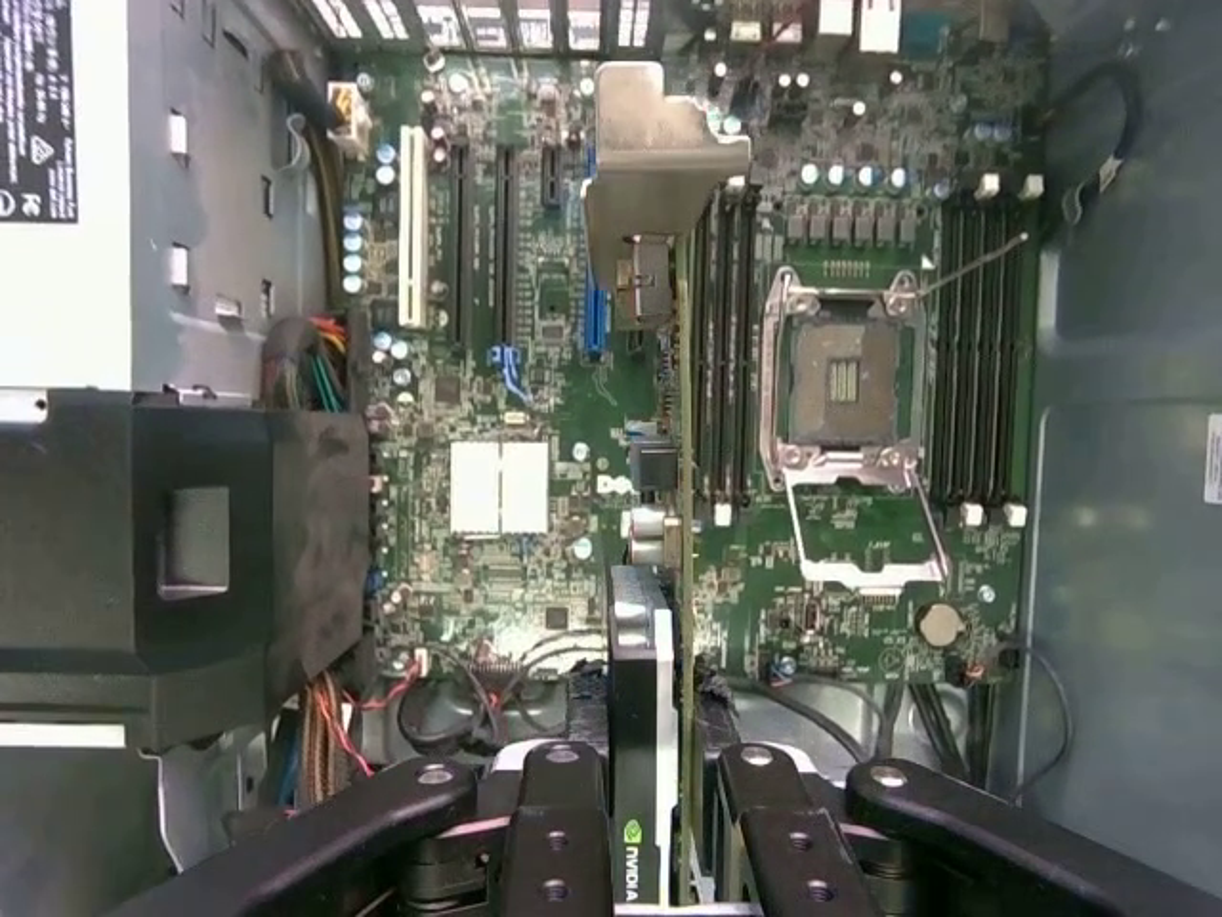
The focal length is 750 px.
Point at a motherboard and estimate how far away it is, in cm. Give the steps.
Pixel: (863, 277)
Edge pixels: (372, 346), (1030, 354)
Span in pixels = sqrt((1030 - 372)**2 + (354 - 346)**2) = 658 px
Physical span ~ 30.4 cm
Depth = focal length * physical span / span in pixels = 750 * 30.4 / 658 = 34.7 cm
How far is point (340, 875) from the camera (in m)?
0.081
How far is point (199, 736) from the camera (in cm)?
22.0
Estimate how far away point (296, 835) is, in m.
0.083
